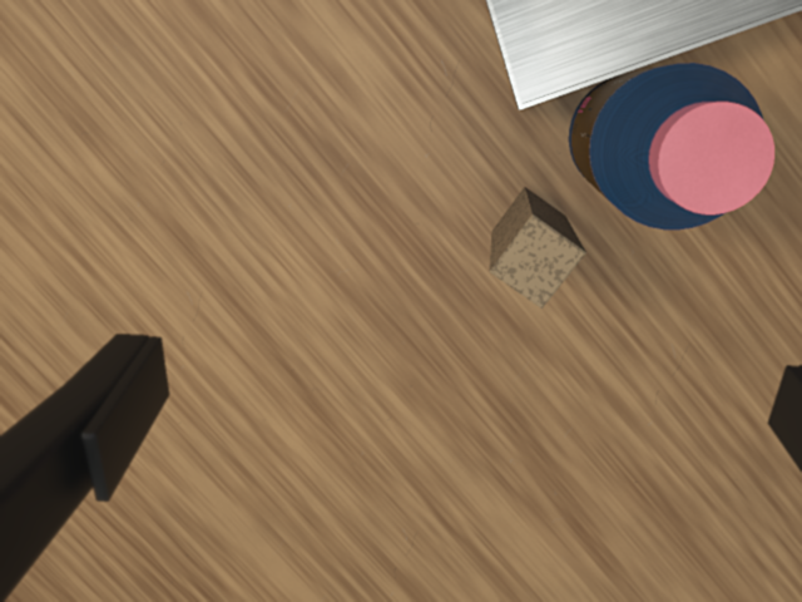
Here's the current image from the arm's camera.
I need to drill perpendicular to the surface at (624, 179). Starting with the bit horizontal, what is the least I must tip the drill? 27°.
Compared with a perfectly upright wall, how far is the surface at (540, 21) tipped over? 90°.
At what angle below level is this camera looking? 73°.
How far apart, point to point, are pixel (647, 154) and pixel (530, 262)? 61 millimeters.
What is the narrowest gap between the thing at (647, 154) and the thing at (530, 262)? 18 millimeters.
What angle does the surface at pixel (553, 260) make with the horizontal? 0°.
